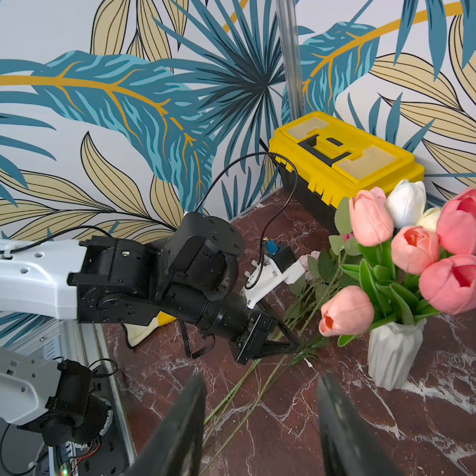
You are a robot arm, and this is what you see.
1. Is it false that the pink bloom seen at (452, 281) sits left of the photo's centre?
yes
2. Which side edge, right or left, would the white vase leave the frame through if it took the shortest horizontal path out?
right
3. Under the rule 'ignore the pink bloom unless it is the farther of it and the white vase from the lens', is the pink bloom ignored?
yes
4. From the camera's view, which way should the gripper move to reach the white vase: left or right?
right
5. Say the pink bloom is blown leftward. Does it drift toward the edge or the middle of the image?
the middle
